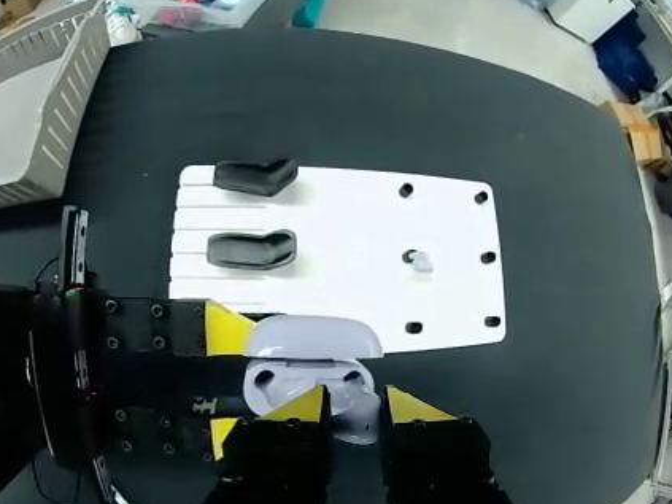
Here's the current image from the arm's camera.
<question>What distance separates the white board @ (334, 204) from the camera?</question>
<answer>Approximately 28.4 cm</answer>
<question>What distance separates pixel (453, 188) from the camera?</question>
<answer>Approximately 30.6 cm</answer>
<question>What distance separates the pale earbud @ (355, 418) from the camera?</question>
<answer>Approximately 10.3 cm</answer>
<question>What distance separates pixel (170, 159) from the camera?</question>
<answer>Approximately 27.9 cm</answer>
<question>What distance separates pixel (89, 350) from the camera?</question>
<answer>Approximately 11.1 cm</answer>
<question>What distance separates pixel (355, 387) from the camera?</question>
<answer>Approximately 10.6 cm</answer>
